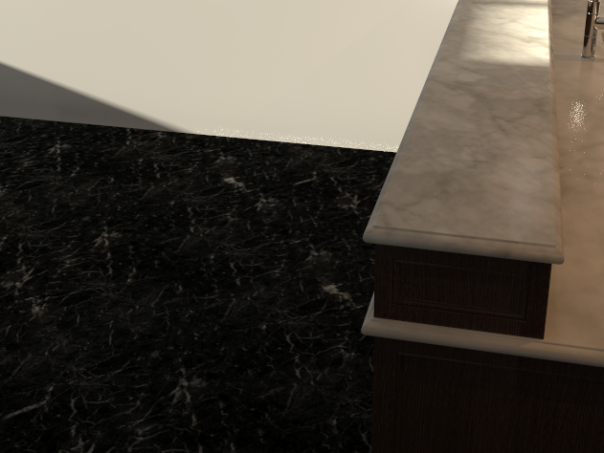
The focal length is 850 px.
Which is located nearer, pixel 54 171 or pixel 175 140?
pixel 54 171

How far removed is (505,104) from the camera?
1933mm

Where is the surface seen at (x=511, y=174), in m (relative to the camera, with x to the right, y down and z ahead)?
(0.40, -0.10, 1.59)

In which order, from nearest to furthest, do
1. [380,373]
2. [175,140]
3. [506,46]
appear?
[380,373] < [506,46] < [175,140]

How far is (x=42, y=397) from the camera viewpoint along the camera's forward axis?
2776 mm

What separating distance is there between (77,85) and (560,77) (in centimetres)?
297

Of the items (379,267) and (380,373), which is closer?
(379,267)

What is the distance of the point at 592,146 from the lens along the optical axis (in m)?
2.17

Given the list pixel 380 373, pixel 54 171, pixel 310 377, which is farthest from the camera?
pixel 54 171

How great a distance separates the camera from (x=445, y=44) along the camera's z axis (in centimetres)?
238

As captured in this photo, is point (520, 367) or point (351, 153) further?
point (351, 153)

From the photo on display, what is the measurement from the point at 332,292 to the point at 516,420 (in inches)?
67.9

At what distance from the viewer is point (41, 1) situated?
4.57 metres

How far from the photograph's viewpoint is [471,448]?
1616 millimetres

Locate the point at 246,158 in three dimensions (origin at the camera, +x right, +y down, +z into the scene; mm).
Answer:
(-288, -355, 4394)

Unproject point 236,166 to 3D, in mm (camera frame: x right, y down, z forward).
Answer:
(-329, -304, 4301)

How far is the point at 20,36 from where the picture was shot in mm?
4703

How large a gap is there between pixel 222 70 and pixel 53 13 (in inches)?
39.3

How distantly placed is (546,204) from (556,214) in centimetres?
3

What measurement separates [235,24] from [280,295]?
172 centimetres

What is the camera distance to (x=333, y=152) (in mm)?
4449

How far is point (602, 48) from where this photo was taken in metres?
2.98

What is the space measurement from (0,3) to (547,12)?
3185 millimetres
